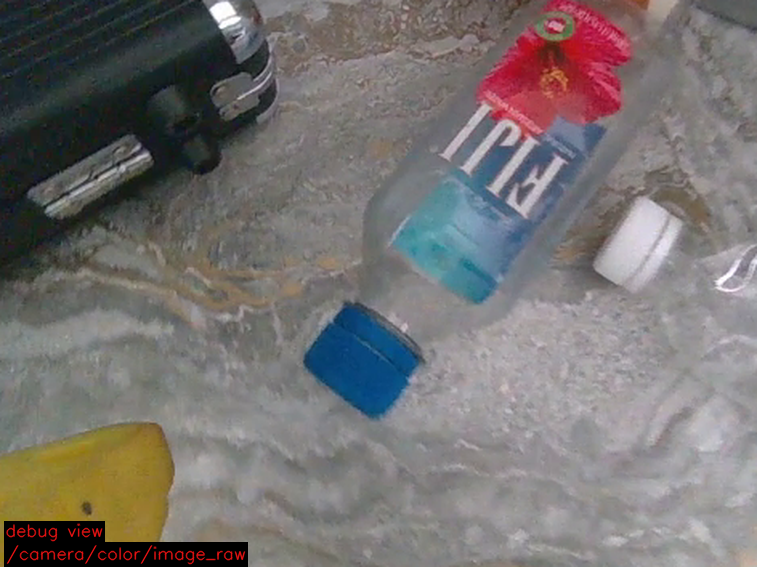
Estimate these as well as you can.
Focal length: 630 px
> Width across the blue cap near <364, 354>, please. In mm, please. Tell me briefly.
The blue cap near <364, 354> is roughly 29 mm across.
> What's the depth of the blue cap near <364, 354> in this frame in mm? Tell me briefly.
The blue cap near <364, 354> appears at a camera distance of 177 mm.
